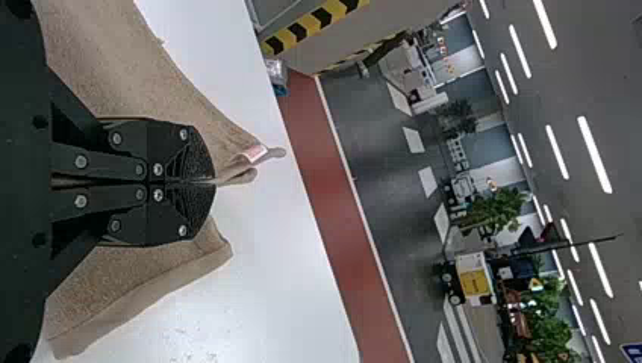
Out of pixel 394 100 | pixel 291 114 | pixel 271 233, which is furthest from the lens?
pixel 394 100

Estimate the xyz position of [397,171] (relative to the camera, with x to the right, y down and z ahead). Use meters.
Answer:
(1.085, -0.129, 4.993)

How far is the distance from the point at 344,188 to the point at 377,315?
113.6 cm

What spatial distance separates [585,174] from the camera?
18.994 ft

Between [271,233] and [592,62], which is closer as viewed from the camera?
[271,233]

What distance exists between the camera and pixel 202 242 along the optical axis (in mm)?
311

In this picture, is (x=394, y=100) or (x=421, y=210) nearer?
(x=421, y=210)

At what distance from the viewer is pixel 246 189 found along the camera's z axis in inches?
15.83

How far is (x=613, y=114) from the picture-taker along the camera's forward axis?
4.018m

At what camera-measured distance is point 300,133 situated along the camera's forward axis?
259.4 centimetres

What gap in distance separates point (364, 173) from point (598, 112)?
3.487 m

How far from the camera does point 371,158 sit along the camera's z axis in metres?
4.064

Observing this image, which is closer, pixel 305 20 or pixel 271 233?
pixel 271 233

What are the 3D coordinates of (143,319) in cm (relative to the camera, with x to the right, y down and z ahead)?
(-14.1, 10.8, 25.1)

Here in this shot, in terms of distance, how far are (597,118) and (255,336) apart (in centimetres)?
577.0

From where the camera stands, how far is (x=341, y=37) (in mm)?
2340

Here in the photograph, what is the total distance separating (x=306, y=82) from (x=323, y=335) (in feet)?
9.312

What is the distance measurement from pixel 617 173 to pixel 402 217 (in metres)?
3.077

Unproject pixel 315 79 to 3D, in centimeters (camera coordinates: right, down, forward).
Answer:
(-10.1, -99.7, 324.7)

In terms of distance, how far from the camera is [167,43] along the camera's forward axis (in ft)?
1.187

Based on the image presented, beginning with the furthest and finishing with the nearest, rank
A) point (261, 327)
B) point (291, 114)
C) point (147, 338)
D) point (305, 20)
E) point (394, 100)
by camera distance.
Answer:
point (394, 100) > point (291, 114) > point (305, 20) > point (261, 327) > point (147, 338)

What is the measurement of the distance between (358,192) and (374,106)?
219.9 cm

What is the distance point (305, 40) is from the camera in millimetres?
2221
